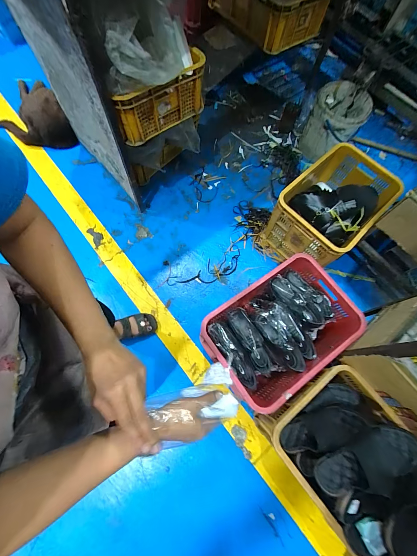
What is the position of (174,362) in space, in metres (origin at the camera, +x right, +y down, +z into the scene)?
(-0.149, 0.375, 1.102)

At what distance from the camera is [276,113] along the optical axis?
1620mm

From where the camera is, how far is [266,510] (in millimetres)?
946

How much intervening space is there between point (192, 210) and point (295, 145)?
82.6 centimetres

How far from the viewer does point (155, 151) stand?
3.708 ft

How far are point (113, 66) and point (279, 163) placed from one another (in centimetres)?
111.2

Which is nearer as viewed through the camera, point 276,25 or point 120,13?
point 120,13

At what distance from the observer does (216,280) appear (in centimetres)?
123.6

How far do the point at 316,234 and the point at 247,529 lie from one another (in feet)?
3.828

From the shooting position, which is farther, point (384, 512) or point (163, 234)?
point (163, 234)

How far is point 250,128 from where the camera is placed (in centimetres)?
163.3

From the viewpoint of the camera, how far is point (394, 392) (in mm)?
734

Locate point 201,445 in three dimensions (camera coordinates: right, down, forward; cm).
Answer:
(-2.8, 68.1, 101.8)

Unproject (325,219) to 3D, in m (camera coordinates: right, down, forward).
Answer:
(0.543, -0.272, 1.145)

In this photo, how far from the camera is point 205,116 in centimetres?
164.0

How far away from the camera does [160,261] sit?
1.251 meters

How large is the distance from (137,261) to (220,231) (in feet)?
1.512

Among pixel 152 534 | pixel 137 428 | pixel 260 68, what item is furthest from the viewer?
pixel 260 68

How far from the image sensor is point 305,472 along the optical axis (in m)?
0.752

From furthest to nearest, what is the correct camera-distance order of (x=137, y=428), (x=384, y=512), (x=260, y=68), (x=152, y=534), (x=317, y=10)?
(x=260, y=68) → (x=317, y=10) → (x=152, y=534) → (x=384, y=512) → (x=137, y=428)

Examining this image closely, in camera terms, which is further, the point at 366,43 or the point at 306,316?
the point at 366,43

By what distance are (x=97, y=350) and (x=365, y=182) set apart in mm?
1433

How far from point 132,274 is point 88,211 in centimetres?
43.2
